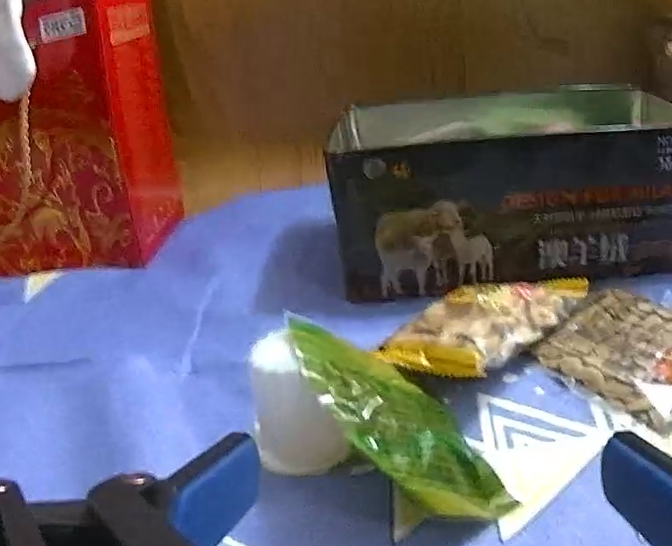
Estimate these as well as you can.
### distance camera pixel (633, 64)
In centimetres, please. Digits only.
47.0

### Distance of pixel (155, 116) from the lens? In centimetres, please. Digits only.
46.0

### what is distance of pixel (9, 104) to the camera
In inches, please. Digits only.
15.1

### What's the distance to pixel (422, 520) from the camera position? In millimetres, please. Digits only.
205

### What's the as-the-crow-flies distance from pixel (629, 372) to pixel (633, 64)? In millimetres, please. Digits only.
346

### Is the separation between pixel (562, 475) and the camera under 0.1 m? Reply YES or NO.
NO

